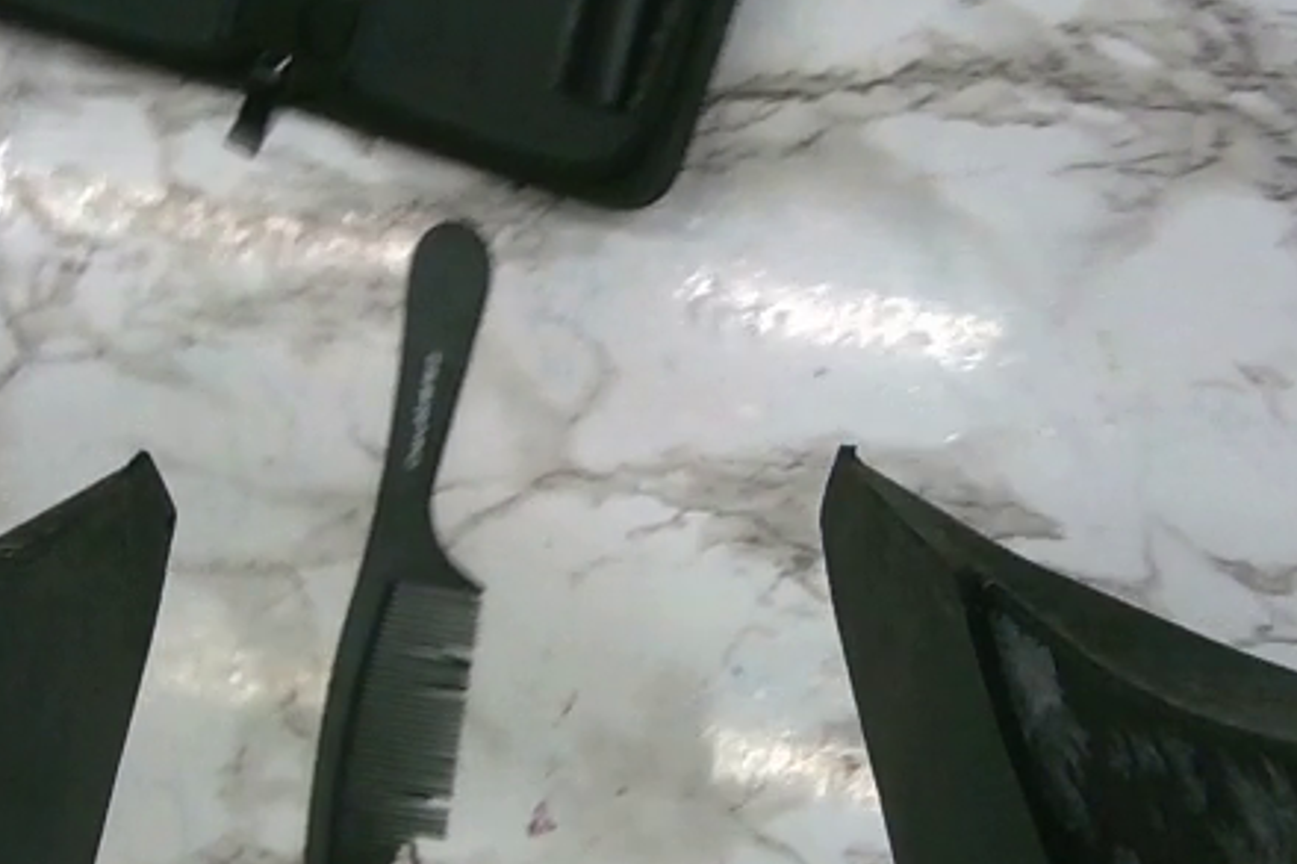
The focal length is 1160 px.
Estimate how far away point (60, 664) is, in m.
0.12
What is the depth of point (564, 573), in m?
0.30
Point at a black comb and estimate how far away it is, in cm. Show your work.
Location: (402, 662)
Edge pixels: (349, 610), (475, 628)
Apparent size = sqrt((475 - 349)**2 + (628 - 610)**2) = 127 px
True size ~ 3.3 cm
Distance from the camera = focal length * true size / apparent size = 1160 * 3.3 / 127 = 30.1 cm
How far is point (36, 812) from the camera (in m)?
0.11
